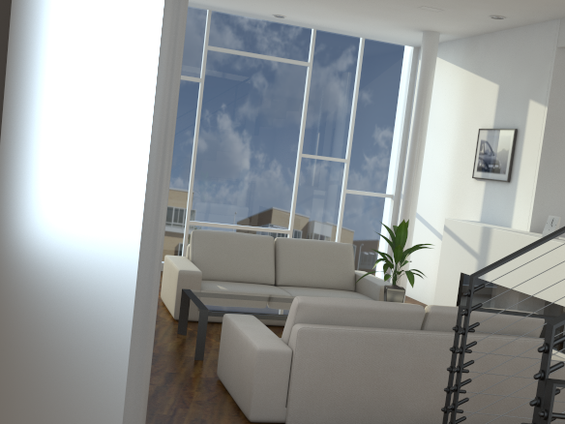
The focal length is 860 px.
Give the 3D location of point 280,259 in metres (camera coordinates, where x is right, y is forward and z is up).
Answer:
(-0.02, 6.45, -0.36)

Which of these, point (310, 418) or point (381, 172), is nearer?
point (310, 418)

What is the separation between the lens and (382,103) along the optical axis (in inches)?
335

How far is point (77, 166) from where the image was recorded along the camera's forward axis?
0.82 meters

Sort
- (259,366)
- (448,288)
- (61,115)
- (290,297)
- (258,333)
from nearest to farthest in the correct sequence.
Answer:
(61,115)
(259,366)
(258,333)
(290,297)
(448,288)

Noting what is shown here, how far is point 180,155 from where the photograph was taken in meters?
7.99

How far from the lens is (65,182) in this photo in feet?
2.70

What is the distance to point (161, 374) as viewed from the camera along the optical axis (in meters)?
4.36

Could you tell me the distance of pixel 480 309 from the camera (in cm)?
301

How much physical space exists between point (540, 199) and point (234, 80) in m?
3.17

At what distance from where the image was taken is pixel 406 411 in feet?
12.6

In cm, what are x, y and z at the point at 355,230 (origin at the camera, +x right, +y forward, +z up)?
(73, 854, -19)

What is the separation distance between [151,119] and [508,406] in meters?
3.52

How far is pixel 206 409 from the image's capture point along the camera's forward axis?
383 centimetres

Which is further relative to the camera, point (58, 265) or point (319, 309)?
point (319, 309)

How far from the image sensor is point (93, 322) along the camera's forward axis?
2.76 ft

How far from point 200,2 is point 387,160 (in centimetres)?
239

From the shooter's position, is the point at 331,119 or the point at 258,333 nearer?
the point at 258,333

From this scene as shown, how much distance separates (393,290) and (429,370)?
1.42 m

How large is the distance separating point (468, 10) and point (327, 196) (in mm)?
2655

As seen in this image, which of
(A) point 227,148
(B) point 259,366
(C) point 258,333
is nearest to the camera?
(B) point 259,366

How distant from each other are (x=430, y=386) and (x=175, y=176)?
4583 millimetres

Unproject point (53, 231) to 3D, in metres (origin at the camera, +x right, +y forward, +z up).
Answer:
(-0.21, 0.82, -0.02)
